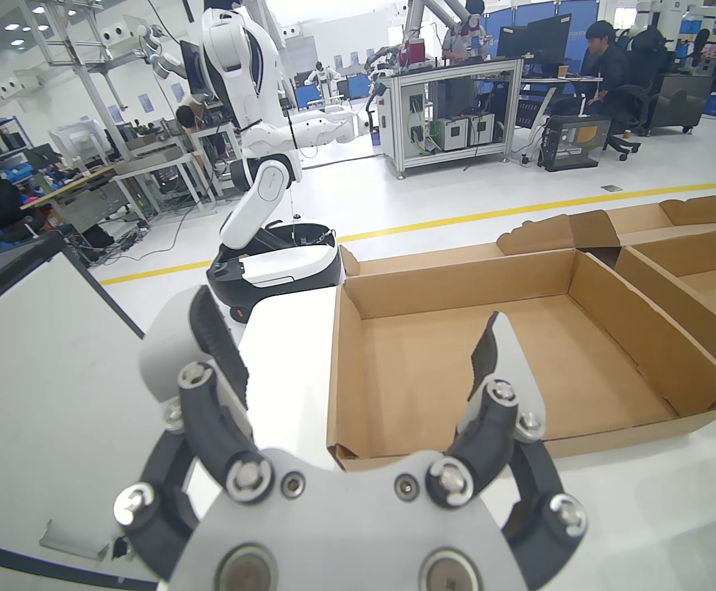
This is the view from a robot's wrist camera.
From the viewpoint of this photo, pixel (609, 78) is 2132mm away.
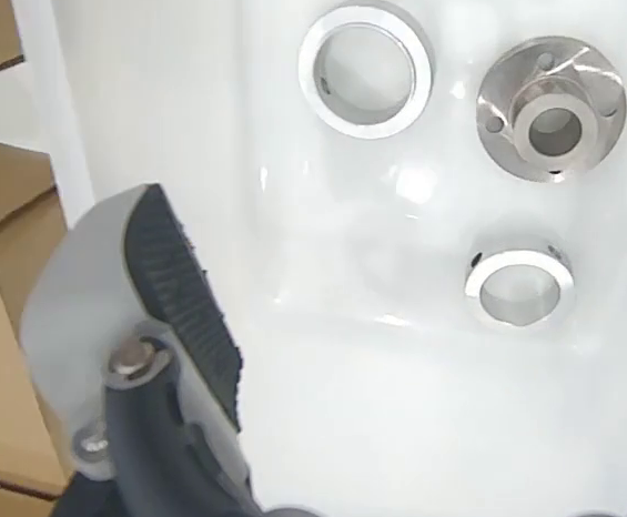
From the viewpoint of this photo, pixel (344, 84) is 206mm away.
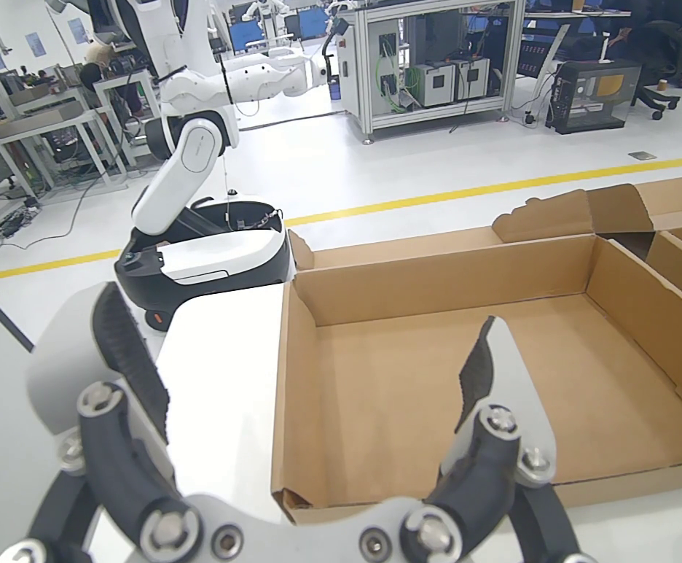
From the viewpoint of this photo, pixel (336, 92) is 4055mm away.
